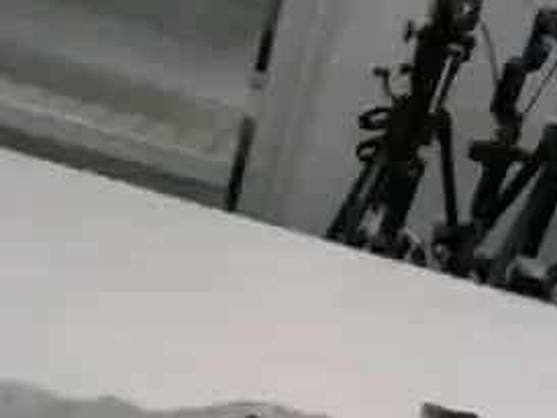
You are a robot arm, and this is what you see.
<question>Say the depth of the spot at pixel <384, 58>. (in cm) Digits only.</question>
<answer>147.0</answer>
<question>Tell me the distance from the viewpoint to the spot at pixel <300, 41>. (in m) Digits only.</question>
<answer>1.381</answer>
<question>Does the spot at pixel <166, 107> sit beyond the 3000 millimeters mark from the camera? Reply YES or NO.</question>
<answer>NO</answer>
